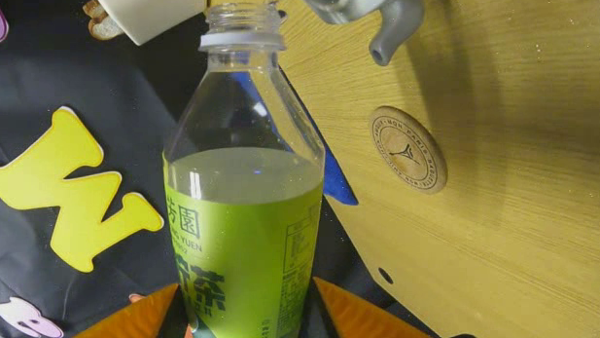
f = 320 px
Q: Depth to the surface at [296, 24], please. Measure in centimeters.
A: 31.0 cm
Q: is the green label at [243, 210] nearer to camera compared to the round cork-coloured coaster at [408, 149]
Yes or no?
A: Yes
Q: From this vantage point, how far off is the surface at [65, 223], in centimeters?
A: 53.0 cm
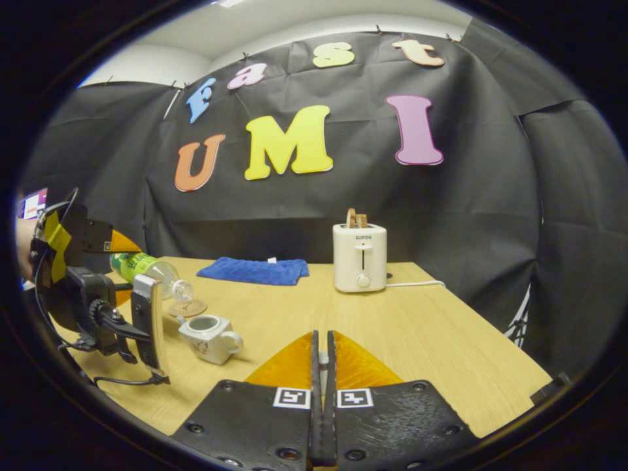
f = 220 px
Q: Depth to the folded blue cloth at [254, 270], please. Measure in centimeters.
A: 63.4 cm
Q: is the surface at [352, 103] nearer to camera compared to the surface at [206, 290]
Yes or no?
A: No
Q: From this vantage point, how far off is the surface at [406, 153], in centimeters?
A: 55.9 cm
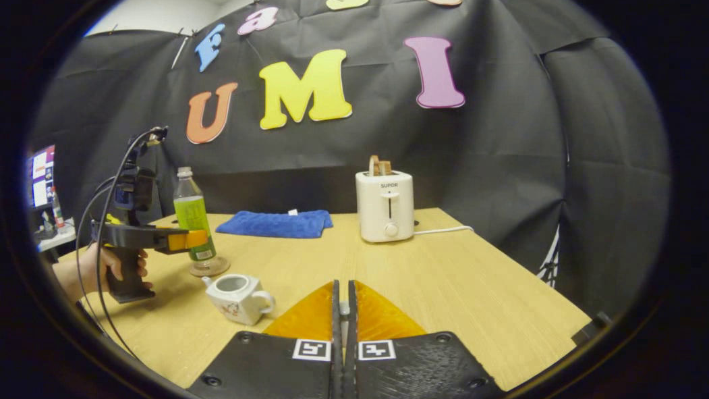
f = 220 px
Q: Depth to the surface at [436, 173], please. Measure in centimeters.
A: 65.7 cm
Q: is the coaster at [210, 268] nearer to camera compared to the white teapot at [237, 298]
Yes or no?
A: No
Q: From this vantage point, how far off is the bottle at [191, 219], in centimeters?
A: 28.8 cm
